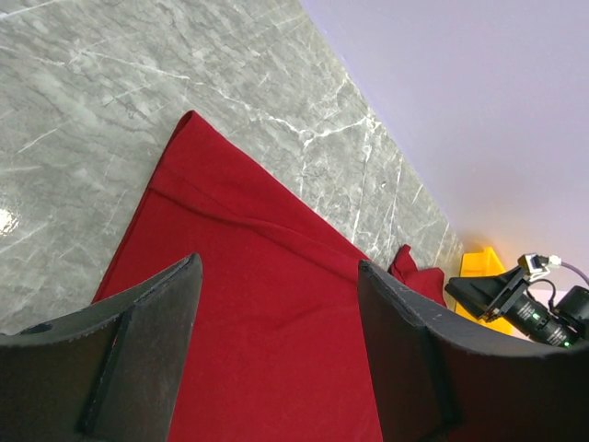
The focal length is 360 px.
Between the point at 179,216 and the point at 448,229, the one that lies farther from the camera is the point at 448,229.
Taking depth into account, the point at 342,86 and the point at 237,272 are 322 mm apart.
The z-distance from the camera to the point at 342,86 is 525 mm.
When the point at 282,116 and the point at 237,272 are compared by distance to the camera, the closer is the point at 237,272.
